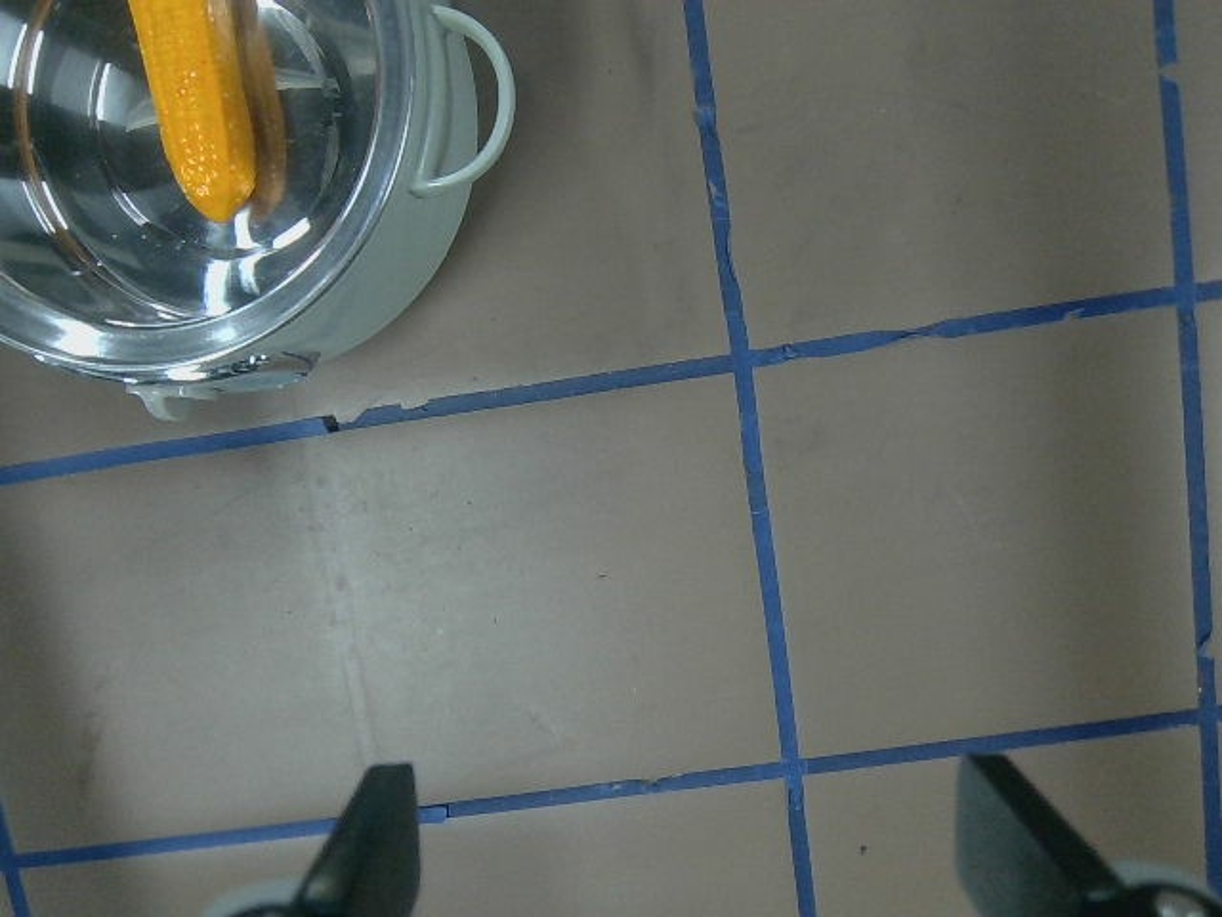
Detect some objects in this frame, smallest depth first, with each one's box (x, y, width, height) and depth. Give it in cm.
silver metal pot: [0, 0, 516, 418], 34.5 cm
yellow corn cob: [128, 0, 130, 222], 38.5 cm

